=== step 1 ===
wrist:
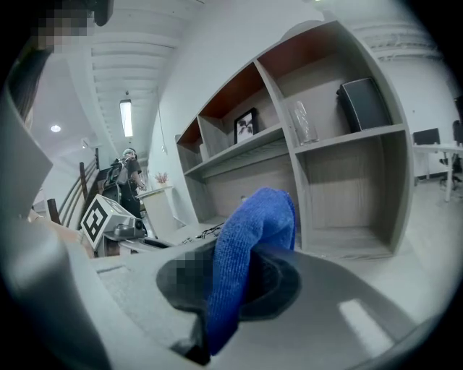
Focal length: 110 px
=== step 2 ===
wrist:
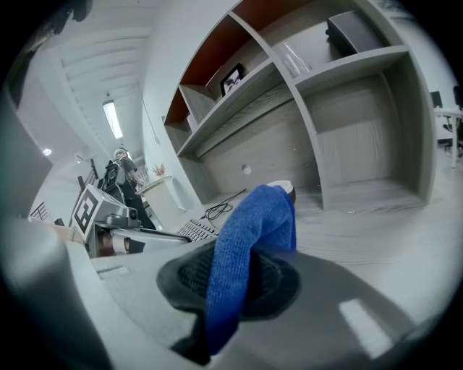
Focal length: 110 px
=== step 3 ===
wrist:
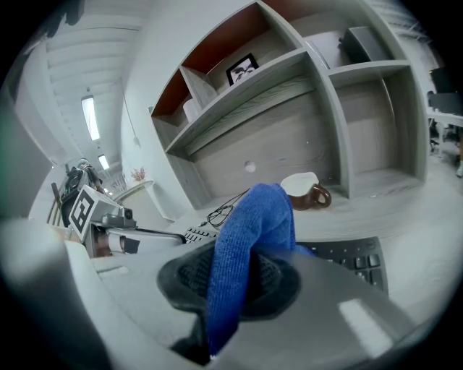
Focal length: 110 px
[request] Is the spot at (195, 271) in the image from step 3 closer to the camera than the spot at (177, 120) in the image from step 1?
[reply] yes
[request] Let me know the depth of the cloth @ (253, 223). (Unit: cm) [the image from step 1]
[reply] 8.0 centimetres
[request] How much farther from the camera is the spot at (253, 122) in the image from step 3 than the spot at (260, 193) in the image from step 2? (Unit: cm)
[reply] 25.6 centimetres
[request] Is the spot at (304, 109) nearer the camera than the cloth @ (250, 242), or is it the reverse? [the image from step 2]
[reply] the cloth @ (250, 242)
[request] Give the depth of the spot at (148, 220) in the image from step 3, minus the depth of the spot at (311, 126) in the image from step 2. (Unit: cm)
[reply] 79.7 centimetres
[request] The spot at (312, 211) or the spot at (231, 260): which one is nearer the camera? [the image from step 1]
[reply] the spot at (231, 260)
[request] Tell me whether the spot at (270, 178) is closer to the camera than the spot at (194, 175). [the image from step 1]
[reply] yes
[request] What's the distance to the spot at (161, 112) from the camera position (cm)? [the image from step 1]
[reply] 135.7 centimetres
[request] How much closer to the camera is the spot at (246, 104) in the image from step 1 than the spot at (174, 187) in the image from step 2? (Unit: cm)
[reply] 139.6 centimetres
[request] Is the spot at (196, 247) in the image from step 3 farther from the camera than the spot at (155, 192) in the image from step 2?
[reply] no
